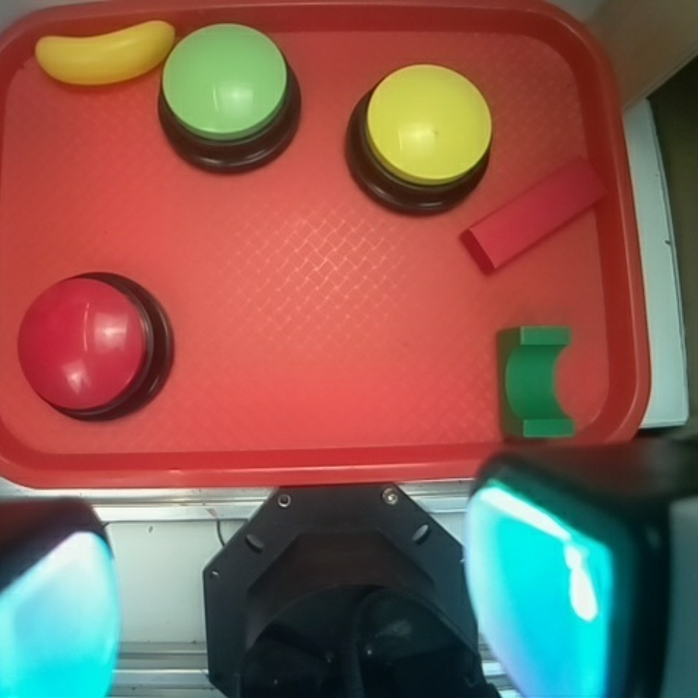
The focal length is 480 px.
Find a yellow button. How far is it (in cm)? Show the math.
Location: (429, 124)
Edge pixels: (367, 125), (490, 125)
Span in pixels = 490 - 367 = 123 px
Actual span ≈ 7.1 cm
Distance from the camera = focal length · actual span / span in pixels = 480 · 7.1 / 123 = 27.7 cm
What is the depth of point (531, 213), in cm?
28.5
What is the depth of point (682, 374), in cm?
30.2
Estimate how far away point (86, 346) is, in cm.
24.4
